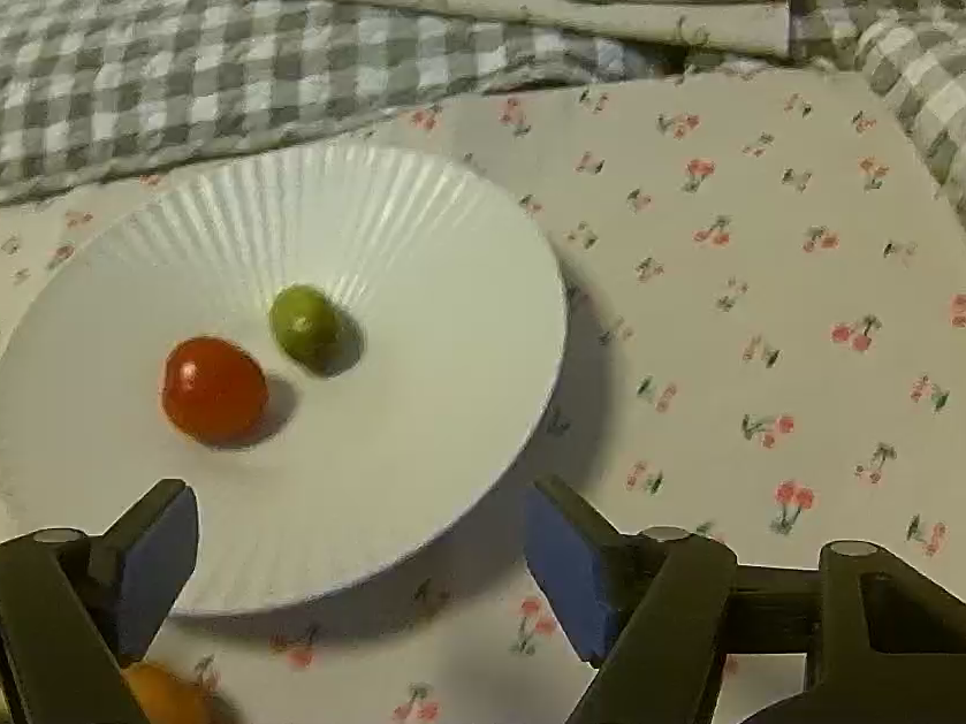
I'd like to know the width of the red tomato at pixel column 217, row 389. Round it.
~0.04 m
